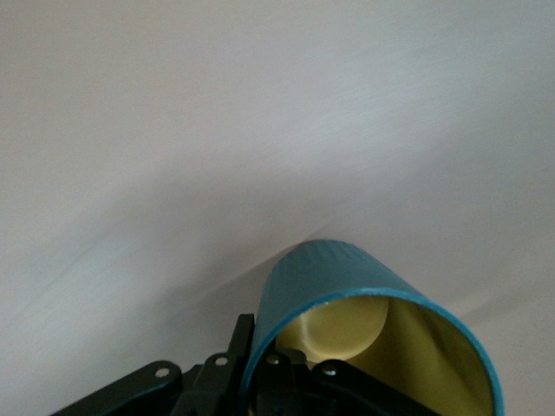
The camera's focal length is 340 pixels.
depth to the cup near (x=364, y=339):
21.1 centimetres.
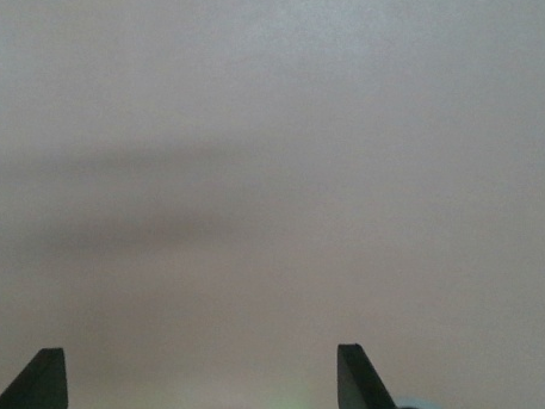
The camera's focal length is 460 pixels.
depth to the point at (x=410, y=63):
60.0 centimetres.
